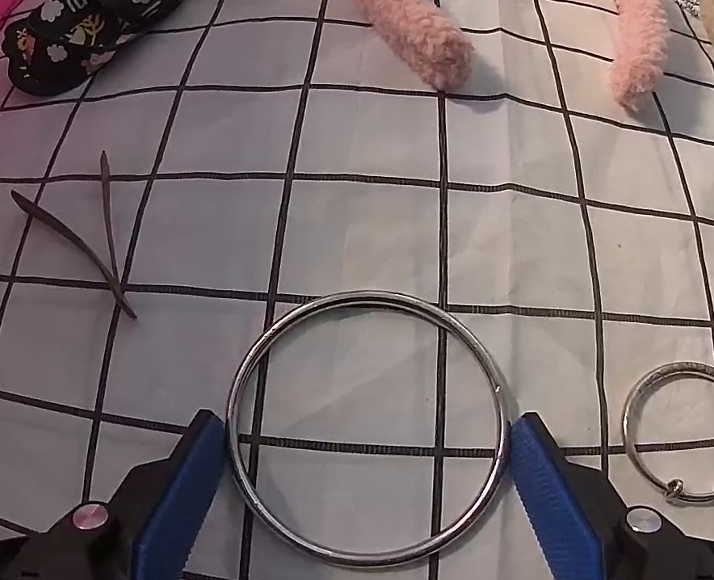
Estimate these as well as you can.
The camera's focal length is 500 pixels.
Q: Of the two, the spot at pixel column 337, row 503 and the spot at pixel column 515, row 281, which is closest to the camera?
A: The spot at pixel column 337, row 503
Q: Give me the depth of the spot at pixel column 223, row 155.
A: 15.3 cm
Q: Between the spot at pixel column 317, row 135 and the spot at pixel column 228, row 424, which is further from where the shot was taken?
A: The spot at pixel column 317, row 135
